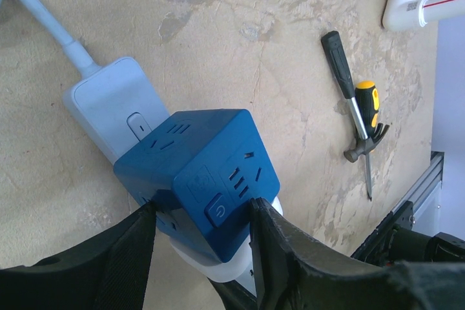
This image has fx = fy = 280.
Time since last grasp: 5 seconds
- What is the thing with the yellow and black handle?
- a screwdriver
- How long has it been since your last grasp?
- It has been 5 seconds since my last grasp.
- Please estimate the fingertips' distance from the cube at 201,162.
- About 35 mm.
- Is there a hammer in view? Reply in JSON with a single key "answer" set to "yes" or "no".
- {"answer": "yes"}
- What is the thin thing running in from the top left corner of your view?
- It is a light-coloured cable.
